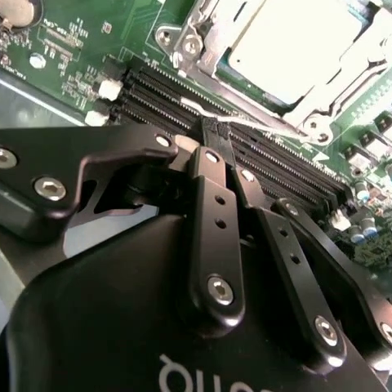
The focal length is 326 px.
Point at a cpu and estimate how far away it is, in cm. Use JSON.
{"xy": [295, 36], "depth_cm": 13.3}
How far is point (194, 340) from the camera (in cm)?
6.4
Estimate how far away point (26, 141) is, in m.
0.082
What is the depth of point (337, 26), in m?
0.128
